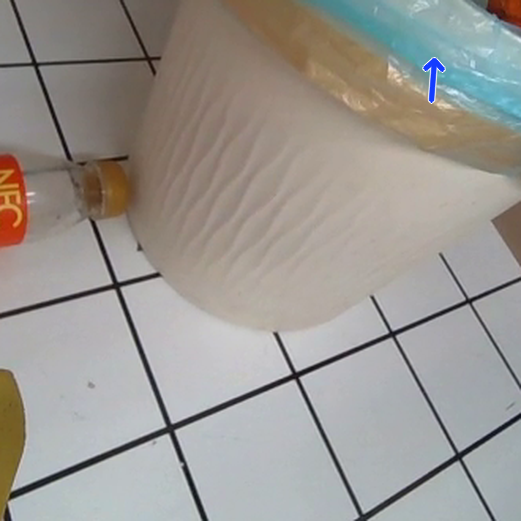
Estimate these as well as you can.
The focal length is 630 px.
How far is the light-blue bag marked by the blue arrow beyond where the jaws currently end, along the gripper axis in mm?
In the gripper's forward direction, the gap from the tips to the light-blue bag marked by the blue arrow measures 152mm.
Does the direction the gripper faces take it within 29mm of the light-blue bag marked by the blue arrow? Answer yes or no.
no
